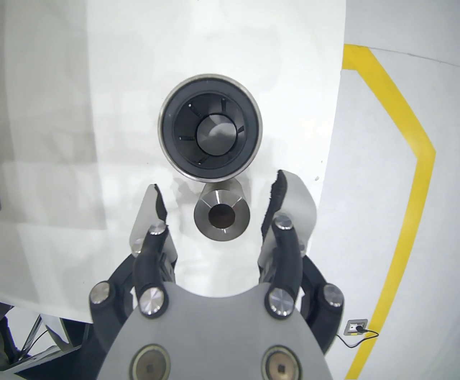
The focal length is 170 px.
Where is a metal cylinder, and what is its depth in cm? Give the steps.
Location: (222, 215)
Edges: (194, 216), (248, 206)
Span in pixels = √((248 - 194)² + (216 - 206)²) = 55 px
Physical span ≈ 3.6 cm
Distance from the camera = focal length × physical span / span in pixels = 170 × 3.6 / 55 = 11.1 cm
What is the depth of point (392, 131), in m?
0.661
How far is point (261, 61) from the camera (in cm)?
13.2
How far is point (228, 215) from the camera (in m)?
0.112
